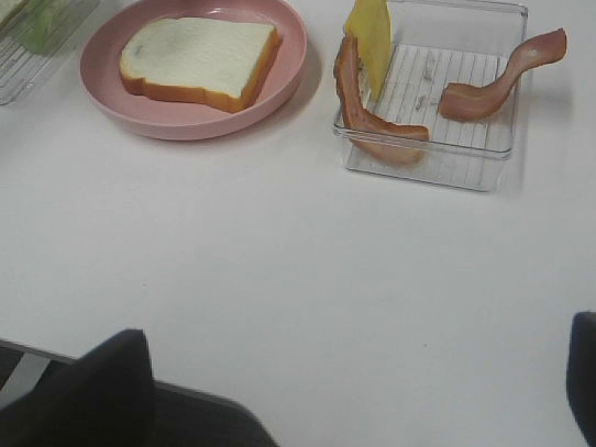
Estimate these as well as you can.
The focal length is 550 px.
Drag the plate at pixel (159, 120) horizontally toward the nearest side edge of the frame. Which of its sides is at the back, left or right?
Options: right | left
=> right
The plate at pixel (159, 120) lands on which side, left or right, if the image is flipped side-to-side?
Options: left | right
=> right
